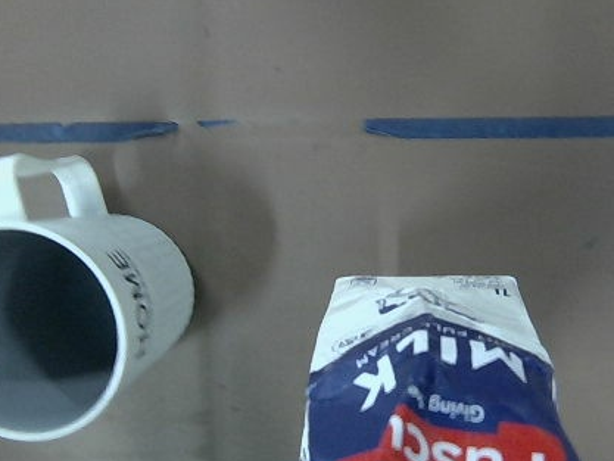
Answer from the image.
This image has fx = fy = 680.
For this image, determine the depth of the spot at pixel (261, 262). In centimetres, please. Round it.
It's roughly 35 cm from the lens.
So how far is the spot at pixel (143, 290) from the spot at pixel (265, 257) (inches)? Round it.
That's roughly 3 in.
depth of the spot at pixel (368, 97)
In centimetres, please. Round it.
I'd estimate 34 cm.
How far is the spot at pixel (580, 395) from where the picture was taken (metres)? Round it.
Close to 0.33 m.
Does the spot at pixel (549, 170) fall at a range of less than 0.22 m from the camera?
nope
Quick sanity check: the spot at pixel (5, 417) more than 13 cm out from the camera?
yep
